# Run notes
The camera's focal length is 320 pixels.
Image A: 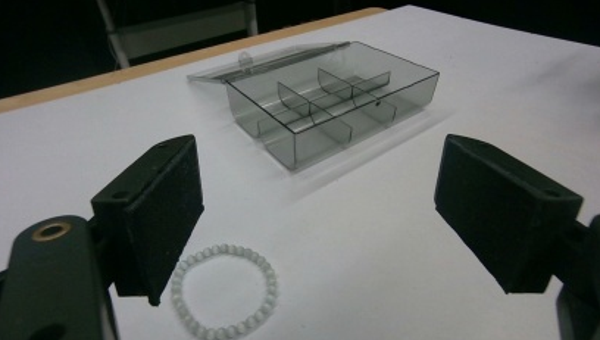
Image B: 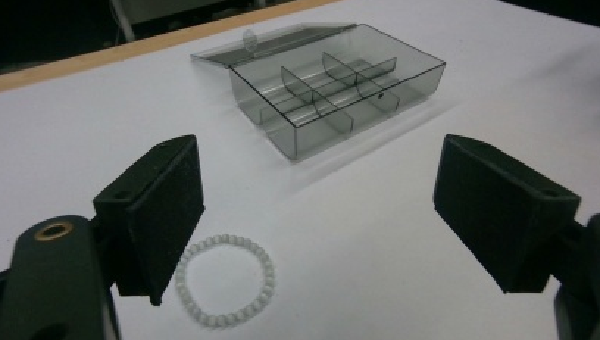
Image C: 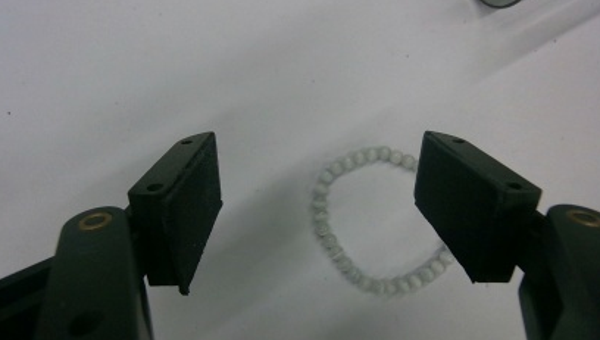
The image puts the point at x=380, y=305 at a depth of 5.4 inches.
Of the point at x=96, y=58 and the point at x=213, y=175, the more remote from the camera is the point at x=96, y=58.
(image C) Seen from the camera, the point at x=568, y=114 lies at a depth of 6.2 inches.
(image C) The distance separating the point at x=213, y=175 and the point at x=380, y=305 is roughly 3.6 inches.
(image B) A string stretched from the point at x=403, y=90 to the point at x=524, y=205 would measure 10.1 inches.
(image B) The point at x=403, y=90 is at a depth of 12.2 inches.
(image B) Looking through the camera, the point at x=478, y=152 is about 3.5 inches away.
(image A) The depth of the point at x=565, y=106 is 14.2 inches.
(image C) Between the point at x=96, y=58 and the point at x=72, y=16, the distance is 0.9 inches.
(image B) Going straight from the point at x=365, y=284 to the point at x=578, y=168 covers 9.0 inches.
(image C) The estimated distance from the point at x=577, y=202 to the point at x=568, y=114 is 1.7 inches.
